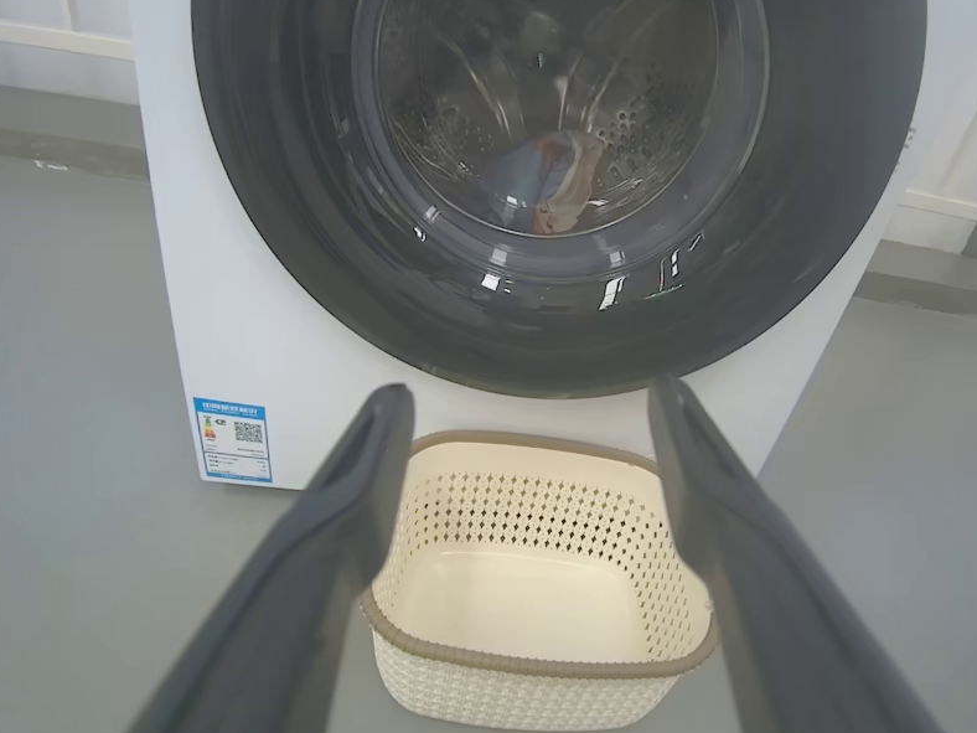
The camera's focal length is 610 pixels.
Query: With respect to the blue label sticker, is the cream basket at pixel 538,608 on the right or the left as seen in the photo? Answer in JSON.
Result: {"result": "right"}
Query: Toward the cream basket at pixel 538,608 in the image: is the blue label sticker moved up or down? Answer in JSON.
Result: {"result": "down"}
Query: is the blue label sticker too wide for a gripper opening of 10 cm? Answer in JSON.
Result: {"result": false}
